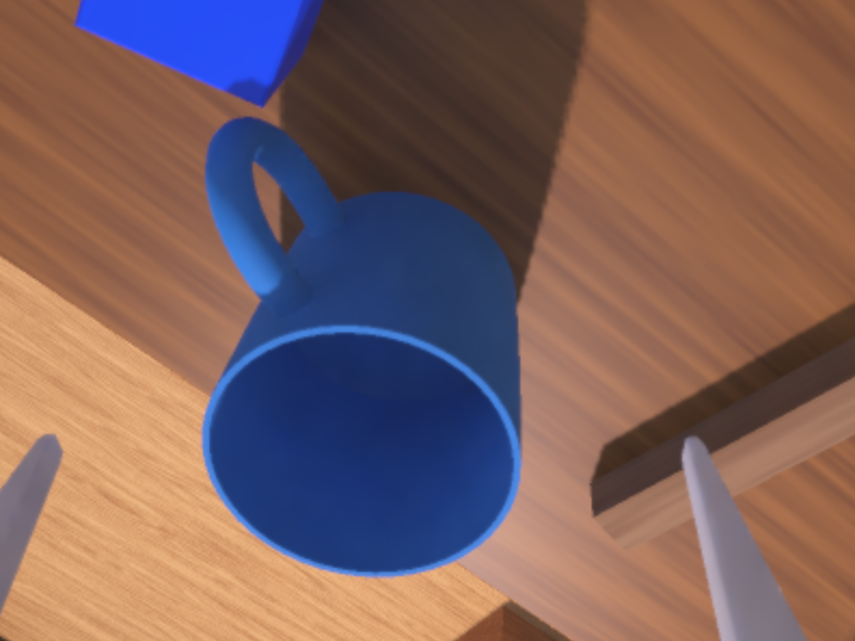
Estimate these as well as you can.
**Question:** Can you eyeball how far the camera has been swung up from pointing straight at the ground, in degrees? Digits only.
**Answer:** 33

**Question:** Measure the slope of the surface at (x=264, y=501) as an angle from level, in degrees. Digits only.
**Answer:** 90

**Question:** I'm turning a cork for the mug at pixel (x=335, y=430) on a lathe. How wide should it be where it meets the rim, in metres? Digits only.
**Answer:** 0.067

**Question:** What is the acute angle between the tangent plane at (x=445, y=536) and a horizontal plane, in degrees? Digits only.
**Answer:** 90

